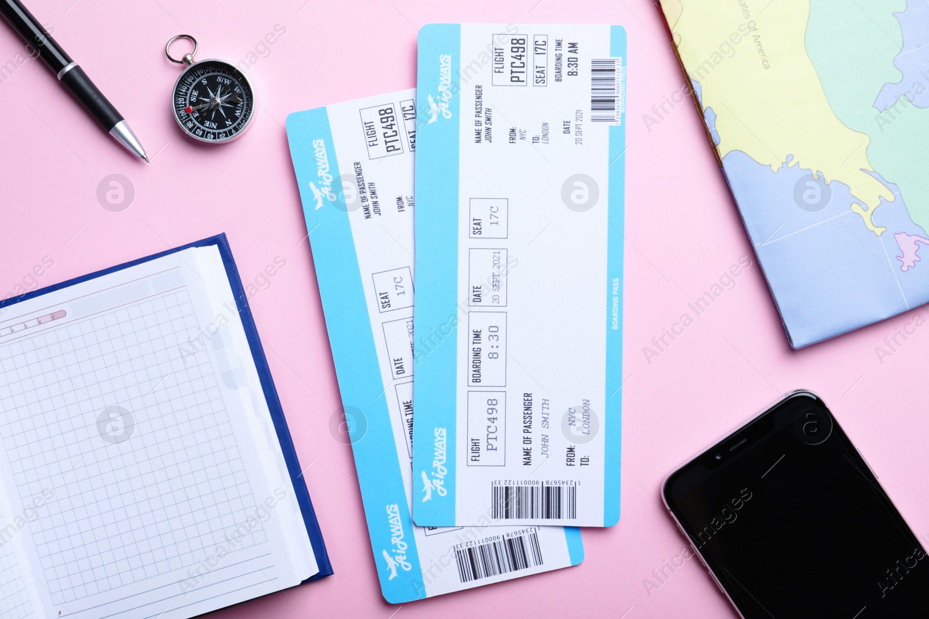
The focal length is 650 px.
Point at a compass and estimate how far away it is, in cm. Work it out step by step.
Position in the image: (211, 97)
Opposite edges: (173, 37), (235, 138)
Size in the image = √((235 - 173)² + (138 - 37)²) = 119 px
Actual size ≈ 4.5 cm
Distance from the camera = focal length × actual size / size in the image = 650 × 4.5 / 119 = 24.6 cm
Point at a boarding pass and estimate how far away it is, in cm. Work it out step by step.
Position in the image: (380, 346)
Opposite edges: (328, 108), (454, 587)
Size in the image = √((454 - 328)² + (587 - 108)²) = 495 px
Actual size ≈ 18.9 cm
Distance from the camera = focal length × actual size / size in the image = 650 × 18.9 / 495 = 24.8 cm
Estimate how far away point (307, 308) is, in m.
0.250
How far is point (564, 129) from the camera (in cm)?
24.5
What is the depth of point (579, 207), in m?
0.246
